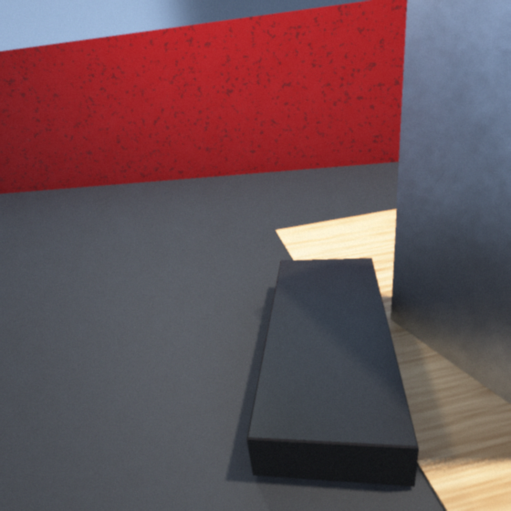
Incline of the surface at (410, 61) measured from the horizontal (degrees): 90
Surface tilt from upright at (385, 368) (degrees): 90
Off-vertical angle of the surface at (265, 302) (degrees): 90
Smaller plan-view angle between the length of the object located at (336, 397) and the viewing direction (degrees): 12
